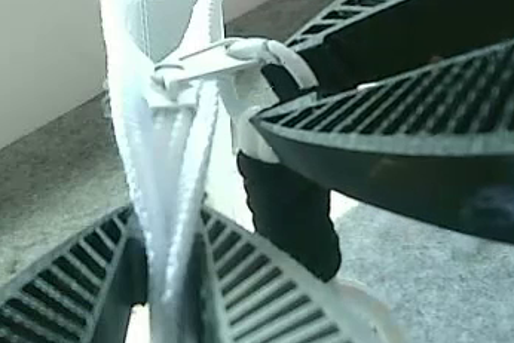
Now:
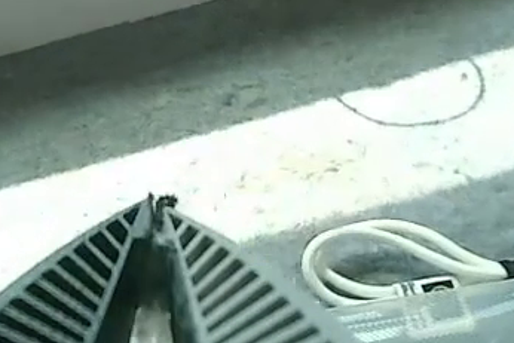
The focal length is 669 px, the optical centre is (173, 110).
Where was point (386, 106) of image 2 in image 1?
hidden
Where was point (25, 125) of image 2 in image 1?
out of view
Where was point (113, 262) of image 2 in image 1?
on the gripper
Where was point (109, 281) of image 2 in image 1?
on the gripper
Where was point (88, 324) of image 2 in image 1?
on the gripper
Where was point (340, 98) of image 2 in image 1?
hidden
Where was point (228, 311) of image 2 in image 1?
on the gripper
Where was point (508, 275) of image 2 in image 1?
out of view
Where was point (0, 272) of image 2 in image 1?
out of view
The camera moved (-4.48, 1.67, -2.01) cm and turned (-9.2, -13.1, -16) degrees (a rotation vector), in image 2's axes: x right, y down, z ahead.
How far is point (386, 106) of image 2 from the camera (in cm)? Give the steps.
In image 1: hidden, so can't triangulate
Estimated depth ≈ 42.4 cm
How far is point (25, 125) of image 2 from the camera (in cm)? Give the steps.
In image 1: out of view, so can't triangulate
Estimated depth ≈ 46.7 cm
